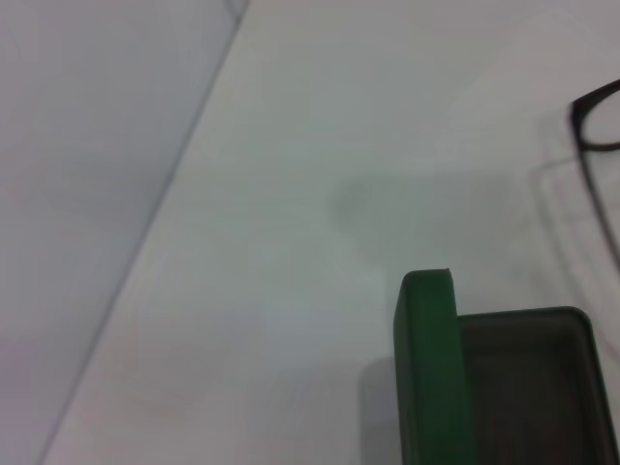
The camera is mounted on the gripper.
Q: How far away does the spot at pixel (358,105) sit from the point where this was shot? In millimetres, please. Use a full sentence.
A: Along the camera's viewing axis, the spot at pixel (358,105) is 384mm out.
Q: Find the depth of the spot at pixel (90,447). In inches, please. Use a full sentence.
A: The estimated depth of the spot at pixel (90,447) from the camera is 13.0in.
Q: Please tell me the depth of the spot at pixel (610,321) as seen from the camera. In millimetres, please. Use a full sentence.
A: The camera is separated from the spot at pixel (610,321) by 277mm.
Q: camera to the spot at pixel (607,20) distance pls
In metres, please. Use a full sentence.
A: The camera is separated from the spot at pixel (607,20) by 0.353m.
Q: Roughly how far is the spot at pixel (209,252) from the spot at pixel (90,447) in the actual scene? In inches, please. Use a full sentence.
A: The Euclidean distance from the spot at pixel (209,252) to the spot at pixel (90,447) measures 5.0in.
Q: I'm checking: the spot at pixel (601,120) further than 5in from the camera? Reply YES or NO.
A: YES
